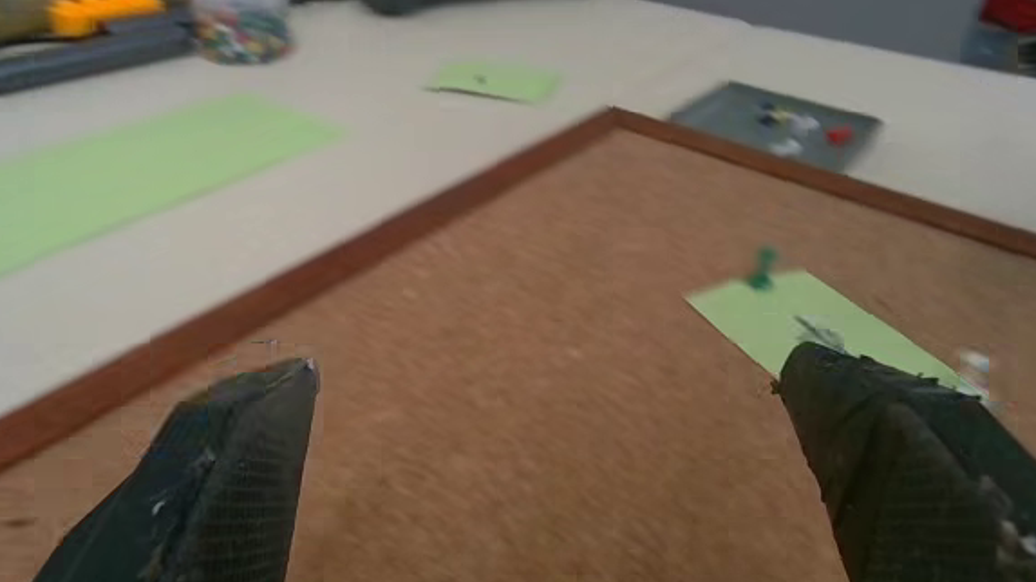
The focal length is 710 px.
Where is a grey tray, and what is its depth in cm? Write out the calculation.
Position in the image: (727, 114)
Edge pixels: (690, 102), (867, 147)
Size in the image = sqrt((867 - 690)**2 + (147 - 102)**2) = 183 px
Physical size ~ 9.9 cm
Distance from the camera = focal length * physical size / size in the image = 710 * 9.9 / 183 = 38.4 cm
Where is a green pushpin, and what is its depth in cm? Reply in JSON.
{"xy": [760, 279], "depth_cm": 24.7}
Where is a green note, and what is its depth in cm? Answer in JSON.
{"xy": [185, 165], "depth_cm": 33.5}
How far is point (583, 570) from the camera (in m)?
0.15
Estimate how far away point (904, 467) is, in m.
0.07
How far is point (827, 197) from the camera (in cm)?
30.6
